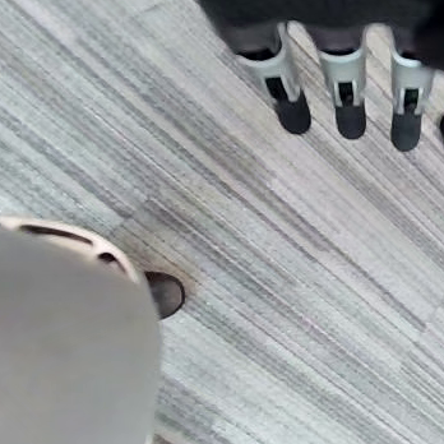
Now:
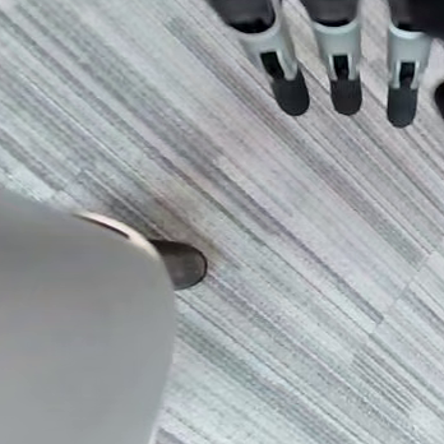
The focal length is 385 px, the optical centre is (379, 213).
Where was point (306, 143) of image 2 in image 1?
[349, 163]
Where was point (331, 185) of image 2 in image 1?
[373, 202]
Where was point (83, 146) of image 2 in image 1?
[148, 174]
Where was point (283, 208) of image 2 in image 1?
[332, 225]
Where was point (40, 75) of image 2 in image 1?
[104, 107]
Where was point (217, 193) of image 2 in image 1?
[272, 214]
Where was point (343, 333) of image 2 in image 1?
[391, 342]
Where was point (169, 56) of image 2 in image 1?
[222, 85]
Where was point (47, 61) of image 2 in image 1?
[110, 94]
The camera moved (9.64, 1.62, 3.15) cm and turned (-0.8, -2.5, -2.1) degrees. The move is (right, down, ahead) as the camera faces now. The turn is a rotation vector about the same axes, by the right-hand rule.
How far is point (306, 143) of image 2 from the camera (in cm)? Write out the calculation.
Same point in image 1: (349, 163)
Lens distortion: small
Corrected for the turn = (349, 163) rotated by (0.8, 2.5, 2.1) degrees = (368, 157)
Shift in x = 368 - 306 = 62 px
Pixels from centre = 368 - 379 = -11 px
Depth = (focal length * move right - pixels from centre * move ahead) / shift = (385 * 9.64 - (-11) * 3.15) / 62 = (3711.4 - (-34.65)) / 62 = 3746.05 / 62 = 60.4 cm
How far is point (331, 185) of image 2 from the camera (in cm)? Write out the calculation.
Same point in image 1: (373, 202)
Lens distortion: small
Corrected for the turn = (373, 202) rotated by (0.8, 2.5, 2.1) degrees = (390, 197)
Shift in x = 390 - 331 = 59 px
Pixels from centre = 390 - 379 = 11 px
Depth = (focal length * move right - pixels from centre * move ahead) / shift = (385 * 9.64 - 11 * 3.15) / 59 = (3711.4 - 34.65) / 59 = 3676.75 / 59 = 62.3 cm
